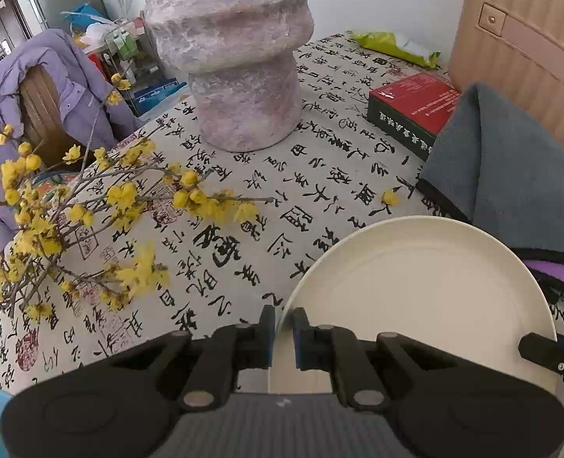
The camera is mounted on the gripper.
pixel (190, 383) z-depth - 62 mm
sensor-to-pixel (415, 173) distance - 235 mm
pixel (125, 267) depth value - 217 mm
camera-to-pixel (388, 103) distance - 243 mm
nearer to lens (pixel (239, 175) / pixel (331, 320)) - pixel (331, 320)
camera depth of pixel (226, 154) - 272 mm
spatial distance pixel (331, 320) to pixel (415, 173) - 152 mm
